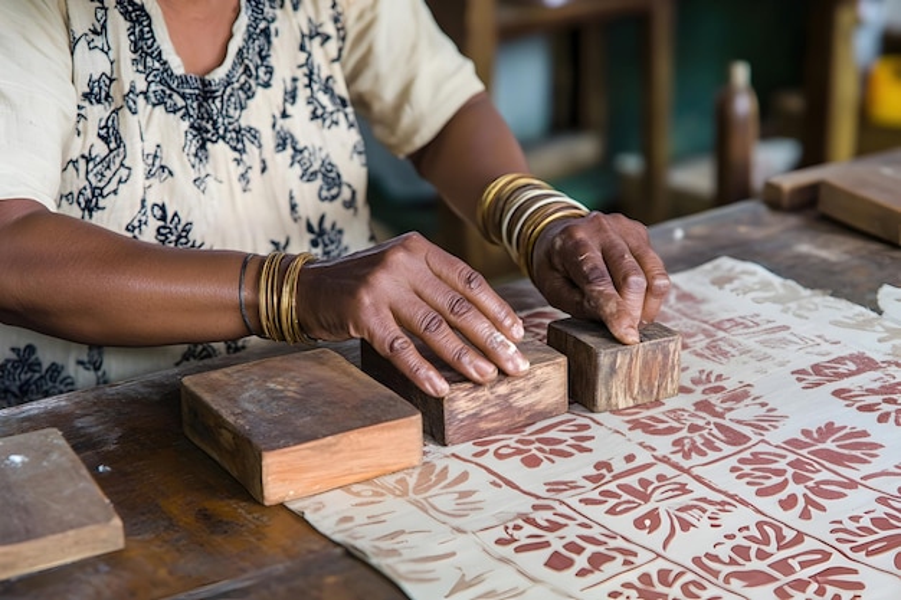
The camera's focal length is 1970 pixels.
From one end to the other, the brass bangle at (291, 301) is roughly 0.07 m.
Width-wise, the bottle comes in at 0.05 m.
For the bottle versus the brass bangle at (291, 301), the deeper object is the bottle.
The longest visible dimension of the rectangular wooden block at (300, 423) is 0.18 m.
